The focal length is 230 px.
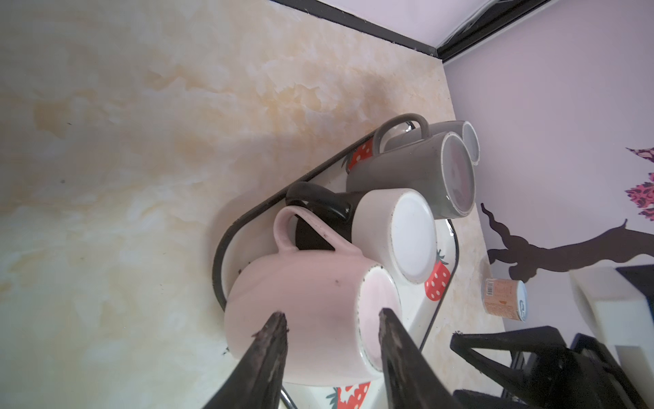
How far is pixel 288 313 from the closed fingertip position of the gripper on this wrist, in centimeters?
4.2

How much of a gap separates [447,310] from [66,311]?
0.459 m

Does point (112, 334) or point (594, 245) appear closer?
point (112, 334)

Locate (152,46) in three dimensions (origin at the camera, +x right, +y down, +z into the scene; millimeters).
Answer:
(-135, -104, 172)

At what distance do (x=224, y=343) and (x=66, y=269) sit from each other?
106 mm

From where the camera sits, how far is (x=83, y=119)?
0.470 ft

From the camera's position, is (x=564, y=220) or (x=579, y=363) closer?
(x=579, y=363)

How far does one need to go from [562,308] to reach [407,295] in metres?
0.491

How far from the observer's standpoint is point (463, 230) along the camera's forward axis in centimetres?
48.4

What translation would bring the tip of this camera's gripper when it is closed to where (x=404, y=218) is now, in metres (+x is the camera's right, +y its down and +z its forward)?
(0.055, -0.035, 0.074)

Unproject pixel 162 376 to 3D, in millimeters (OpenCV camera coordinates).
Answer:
(-111, 112, 150)

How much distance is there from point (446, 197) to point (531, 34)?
0.525 meters

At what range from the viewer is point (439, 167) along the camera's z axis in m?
0.197

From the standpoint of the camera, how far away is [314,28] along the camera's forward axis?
0.283 meters

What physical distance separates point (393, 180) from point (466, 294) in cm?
36.0

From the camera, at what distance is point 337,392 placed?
0.749ft

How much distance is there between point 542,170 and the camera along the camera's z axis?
50.4 centimetres

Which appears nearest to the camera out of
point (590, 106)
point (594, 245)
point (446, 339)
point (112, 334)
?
point (112, 334)

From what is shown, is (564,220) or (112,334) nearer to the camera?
(112,334)

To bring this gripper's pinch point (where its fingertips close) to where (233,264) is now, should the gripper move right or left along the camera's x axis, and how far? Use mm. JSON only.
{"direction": "left", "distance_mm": 77}

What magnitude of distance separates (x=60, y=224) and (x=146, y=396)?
0.364 ft

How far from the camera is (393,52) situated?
15.74 inches

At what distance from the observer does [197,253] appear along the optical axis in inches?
6.78

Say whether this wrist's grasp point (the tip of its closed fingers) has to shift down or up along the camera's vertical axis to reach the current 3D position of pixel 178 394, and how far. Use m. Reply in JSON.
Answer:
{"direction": "down", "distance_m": 0.075}

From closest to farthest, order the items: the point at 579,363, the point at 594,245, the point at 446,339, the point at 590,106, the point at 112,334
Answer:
the point at 112,334, the point at 579,363, the point at 446,339, the point at 590,106, the point at 594,245

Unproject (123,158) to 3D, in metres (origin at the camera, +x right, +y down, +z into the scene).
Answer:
(-0.139, -0.022, 0.153)

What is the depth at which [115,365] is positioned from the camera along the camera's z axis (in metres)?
0.137
